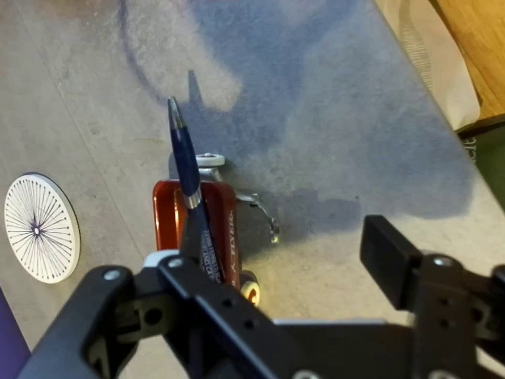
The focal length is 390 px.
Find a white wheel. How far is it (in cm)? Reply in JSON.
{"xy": [208, 159], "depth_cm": 24.2}
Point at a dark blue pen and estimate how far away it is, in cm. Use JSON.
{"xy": [182, 145], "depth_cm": 19.9}
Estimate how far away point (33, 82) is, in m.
0.337
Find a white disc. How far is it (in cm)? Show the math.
Location: (39, 217)
Opposite edges: (25, 174), (58, 281)
Span in the image = sqrt((58 - 25)^2 + (281 - 174)^2) = 112 px
Real span ≈ 10.4 cm
Depth = focal length * real span / span in the image = 390 * 10.4 / 112 = 36.2 cm
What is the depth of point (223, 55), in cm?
23.6
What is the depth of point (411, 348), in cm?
8.3
